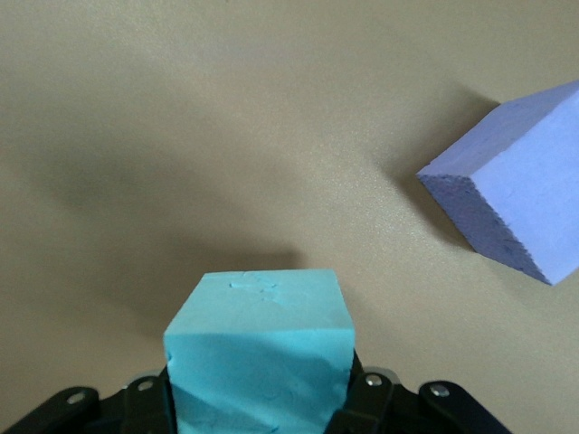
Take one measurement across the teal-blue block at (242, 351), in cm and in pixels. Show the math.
Real size ≈ 5.9 cm
Opposite edges: (166, 351), (353, 351)
Size in the image = 353 - 166 = 187 px
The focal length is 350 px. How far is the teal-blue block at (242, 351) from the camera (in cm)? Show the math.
Distance = focal length · real size / size in the image = 350 · 5.9 / 187 = 11.0 cm
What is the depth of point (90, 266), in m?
0.192
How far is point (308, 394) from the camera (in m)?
0.112
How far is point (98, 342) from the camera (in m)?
0.197
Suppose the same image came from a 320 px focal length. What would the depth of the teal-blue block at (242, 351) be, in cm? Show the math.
Distance = focal length · real size / size in the image = 320 · 5.9 / 187 = 10.1 cm
